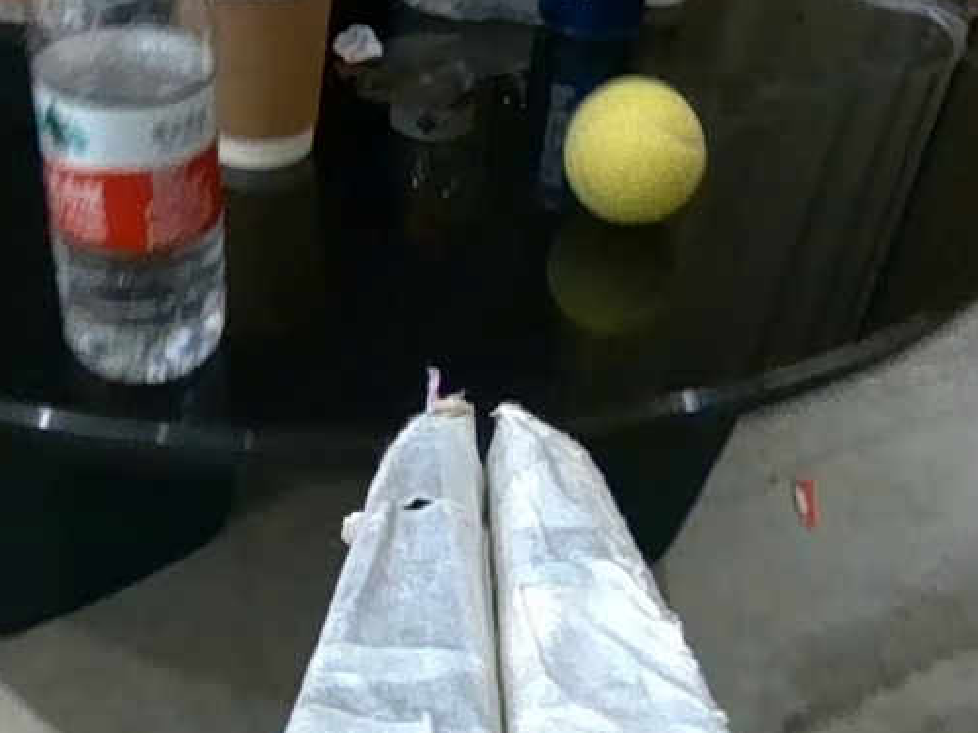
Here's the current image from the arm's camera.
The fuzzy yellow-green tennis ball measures 63 millimeters across.
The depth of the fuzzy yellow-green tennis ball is 579 millimeters.
